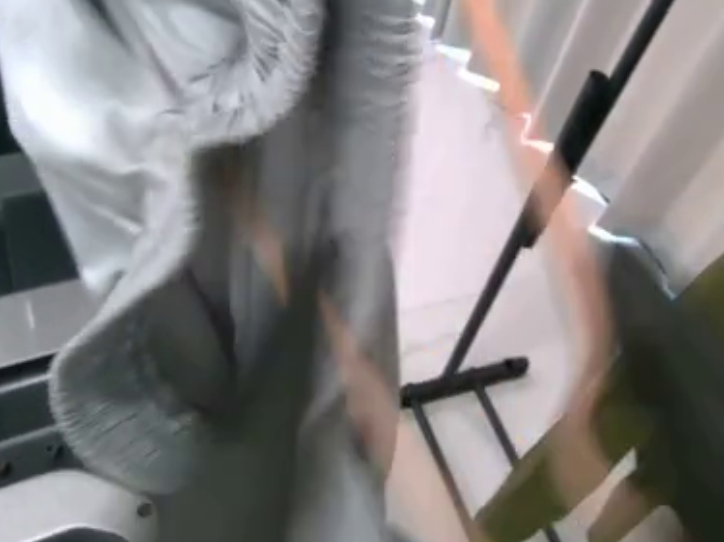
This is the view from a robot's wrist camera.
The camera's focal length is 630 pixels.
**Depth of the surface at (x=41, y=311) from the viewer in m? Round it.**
Approximately 0.4 m.

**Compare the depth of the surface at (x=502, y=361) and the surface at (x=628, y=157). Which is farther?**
The surface at (x=628, y=157).

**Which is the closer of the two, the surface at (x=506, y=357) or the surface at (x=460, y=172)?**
The surface at (x=506, y=357).

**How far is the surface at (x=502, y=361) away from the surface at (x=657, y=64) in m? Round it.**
Approximately 0.8 m.

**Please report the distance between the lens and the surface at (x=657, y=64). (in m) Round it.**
Approximately 1.5 m.

